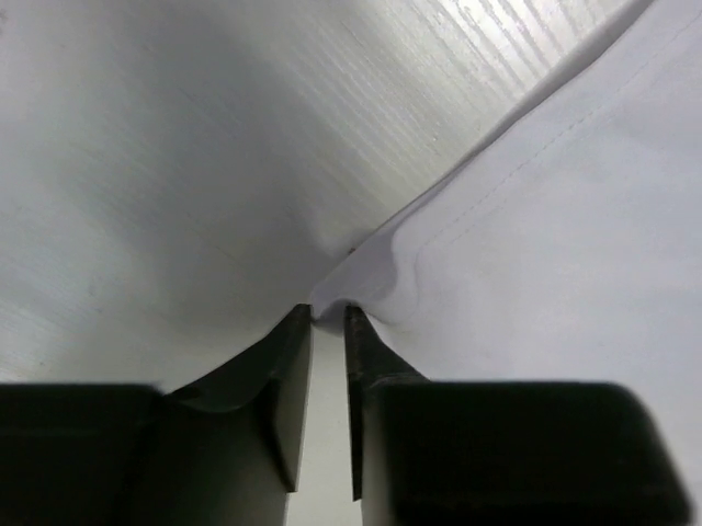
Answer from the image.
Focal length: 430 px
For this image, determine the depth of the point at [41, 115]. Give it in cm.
11.8cm

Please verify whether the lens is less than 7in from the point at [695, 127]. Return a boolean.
true

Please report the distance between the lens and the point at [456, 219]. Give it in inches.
5.6in

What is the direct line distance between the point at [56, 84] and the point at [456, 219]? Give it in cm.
12.2cm

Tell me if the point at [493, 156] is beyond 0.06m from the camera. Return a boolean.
true

